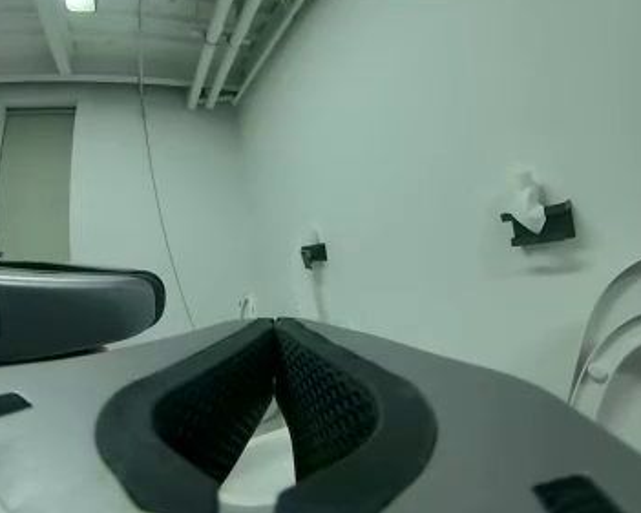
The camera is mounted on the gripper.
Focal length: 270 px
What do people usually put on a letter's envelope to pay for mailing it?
A postage stamp
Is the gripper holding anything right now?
No, the gripper doesn't appear to be holding anything.
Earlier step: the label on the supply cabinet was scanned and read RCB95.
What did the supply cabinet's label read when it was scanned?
The supply cabinet's label read RCB95.
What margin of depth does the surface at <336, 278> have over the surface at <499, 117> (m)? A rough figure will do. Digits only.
0.8
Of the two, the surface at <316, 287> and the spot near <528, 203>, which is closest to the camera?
spot near <528, 203>
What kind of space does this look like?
It looks like an indoor room with plain pale walls and exposed pipes along the ceiling.
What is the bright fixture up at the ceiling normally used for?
Lighting the room
